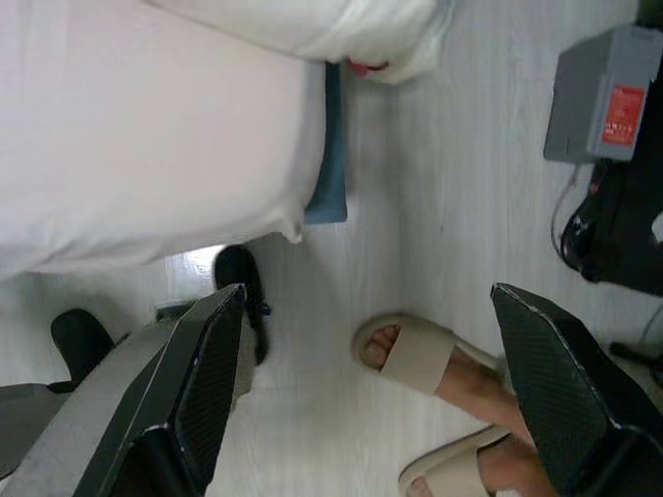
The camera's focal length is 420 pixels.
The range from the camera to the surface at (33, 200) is 0.25 meters.
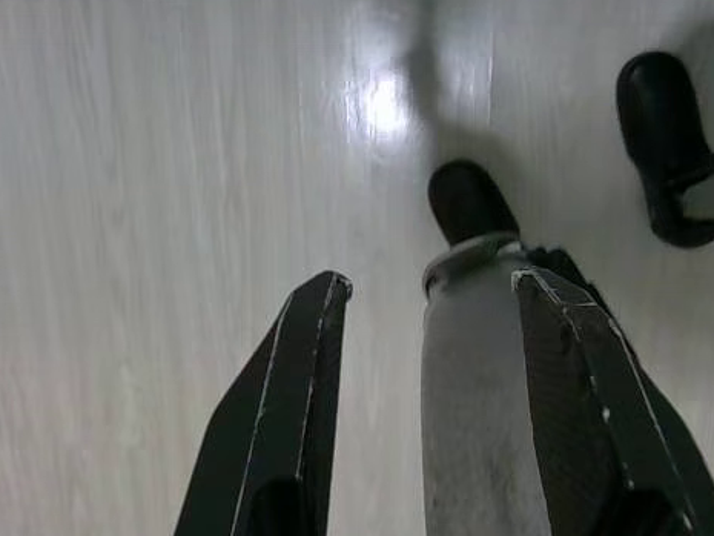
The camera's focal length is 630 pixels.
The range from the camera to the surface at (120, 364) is 0.75 meters.
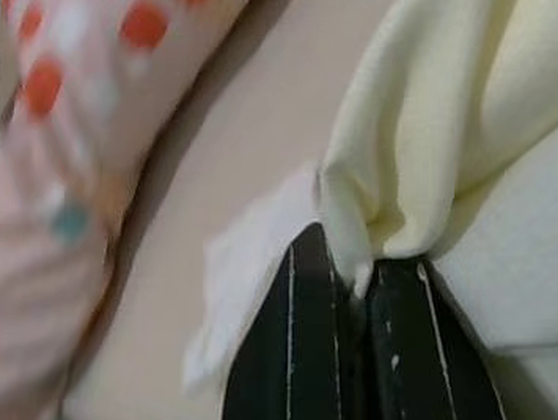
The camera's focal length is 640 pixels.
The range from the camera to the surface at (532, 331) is 0.08 meters.
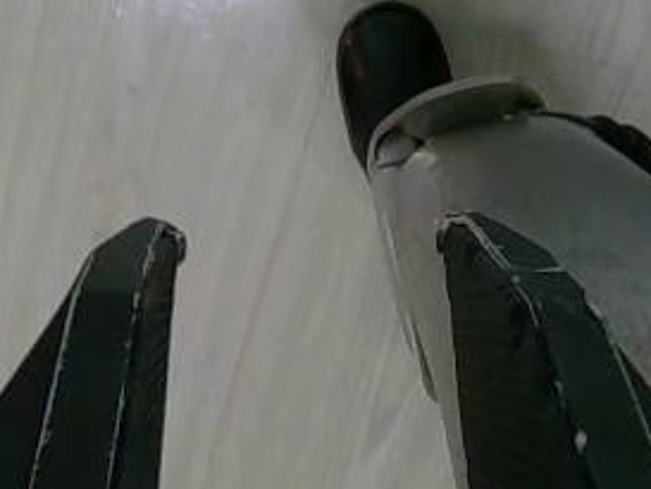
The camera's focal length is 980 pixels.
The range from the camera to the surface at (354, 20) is 0.62 meters.
